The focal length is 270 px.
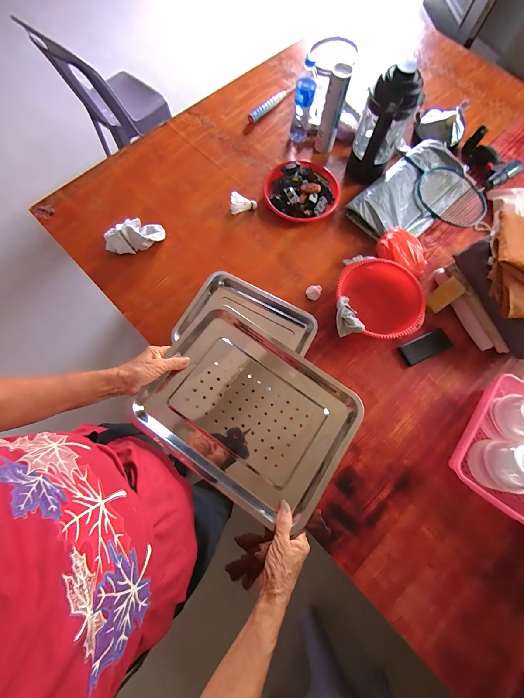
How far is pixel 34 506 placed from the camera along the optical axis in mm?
222

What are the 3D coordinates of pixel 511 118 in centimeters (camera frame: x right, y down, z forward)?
(101.0, -93.4, 111.3)

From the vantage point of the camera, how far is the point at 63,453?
0.29 meters

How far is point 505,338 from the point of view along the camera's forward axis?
73.0cm

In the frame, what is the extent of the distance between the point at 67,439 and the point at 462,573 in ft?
2.82

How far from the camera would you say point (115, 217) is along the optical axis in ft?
2.96

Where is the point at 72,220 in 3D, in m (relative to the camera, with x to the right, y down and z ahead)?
(-0.621, -0.421, 0.899)

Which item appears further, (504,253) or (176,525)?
(504,253)

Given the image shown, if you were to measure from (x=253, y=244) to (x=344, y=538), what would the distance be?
0.85 metres

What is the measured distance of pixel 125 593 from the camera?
0.24m

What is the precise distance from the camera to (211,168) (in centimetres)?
97.6

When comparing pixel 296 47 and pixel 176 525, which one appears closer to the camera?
pixel 176 525

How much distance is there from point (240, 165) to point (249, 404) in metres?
0.90

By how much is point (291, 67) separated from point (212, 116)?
1.391 ft

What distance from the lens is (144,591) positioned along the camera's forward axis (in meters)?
0.26

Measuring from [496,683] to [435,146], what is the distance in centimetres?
148.4

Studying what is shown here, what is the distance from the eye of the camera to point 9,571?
0.17 m

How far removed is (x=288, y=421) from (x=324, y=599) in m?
1.24

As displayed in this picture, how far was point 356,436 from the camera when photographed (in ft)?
2.40

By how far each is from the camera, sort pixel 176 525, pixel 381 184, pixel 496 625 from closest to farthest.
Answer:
pixel 176 525
pixel 496 625
pixel 381 184

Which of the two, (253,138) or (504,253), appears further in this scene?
(253,138)

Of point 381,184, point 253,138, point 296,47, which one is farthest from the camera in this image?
point 296,47

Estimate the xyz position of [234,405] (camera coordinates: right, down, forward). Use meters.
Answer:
(-0.048, 0.100, 0.484)
